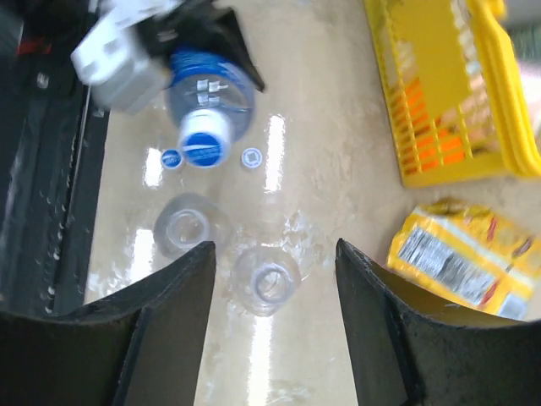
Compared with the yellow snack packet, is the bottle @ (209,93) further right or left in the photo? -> left
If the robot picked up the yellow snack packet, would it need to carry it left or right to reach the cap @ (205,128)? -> left
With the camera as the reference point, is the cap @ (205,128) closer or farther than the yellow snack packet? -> closer
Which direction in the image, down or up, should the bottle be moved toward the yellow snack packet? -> down
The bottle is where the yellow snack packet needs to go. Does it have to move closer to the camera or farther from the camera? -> closer
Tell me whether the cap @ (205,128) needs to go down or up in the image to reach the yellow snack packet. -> down
